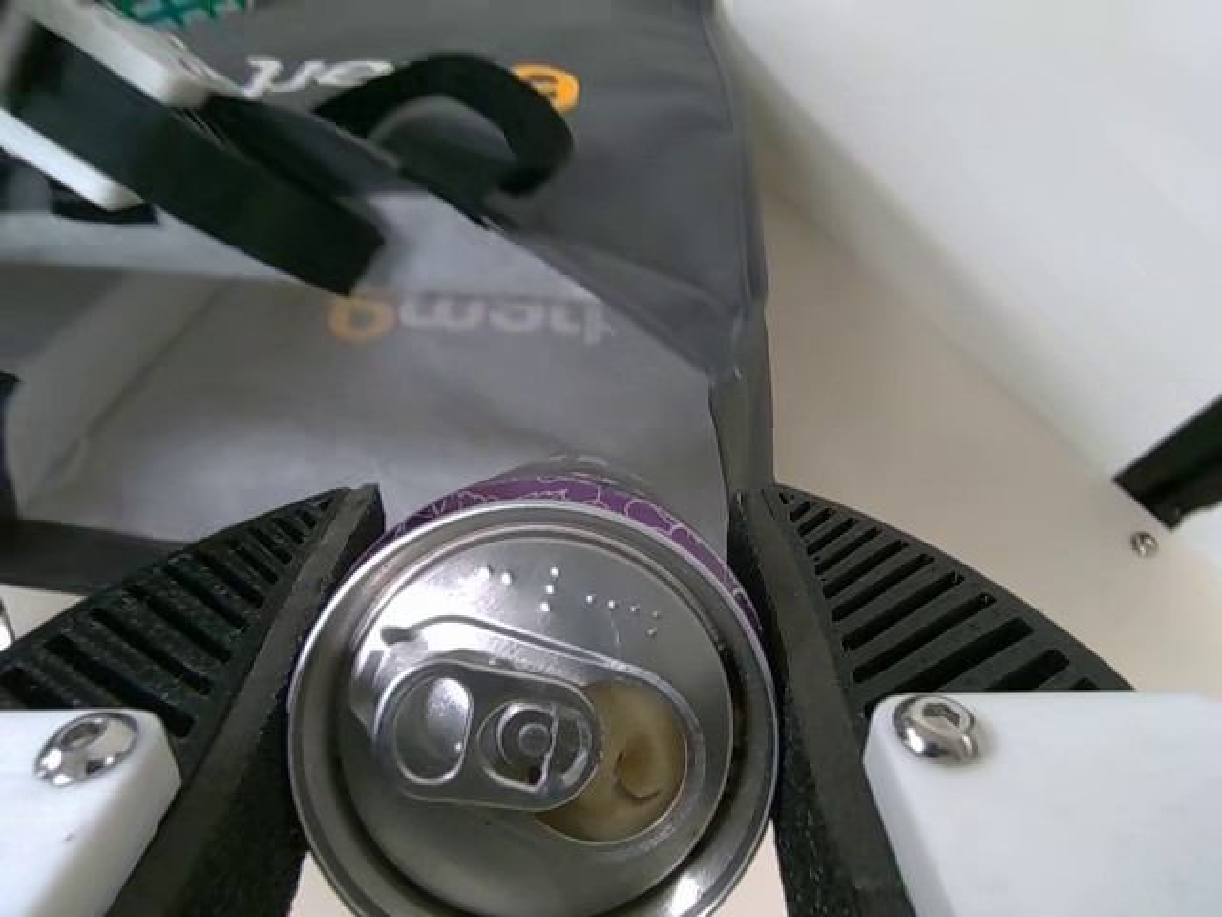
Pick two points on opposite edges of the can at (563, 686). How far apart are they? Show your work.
Real span ≈ 5.3 cm
Edges: (291, 686), (770, 686)
Apparent span = 770 - 291 = 479 px
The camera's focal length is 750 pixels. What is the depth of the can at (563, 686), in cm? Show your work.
Depth = focal length · real span / apparent span = 750 · 5.3 / 479 = 8.3 cm
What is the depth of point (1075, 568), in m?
0.413
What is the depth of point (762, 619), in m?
0.092
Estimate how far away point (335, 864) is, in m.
0.082
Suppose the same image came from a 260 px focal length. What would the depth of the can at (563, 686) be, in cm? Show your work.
Depth = focal length · real span / apparent span = 260 · 5.3 / 479 = 2.9 cm
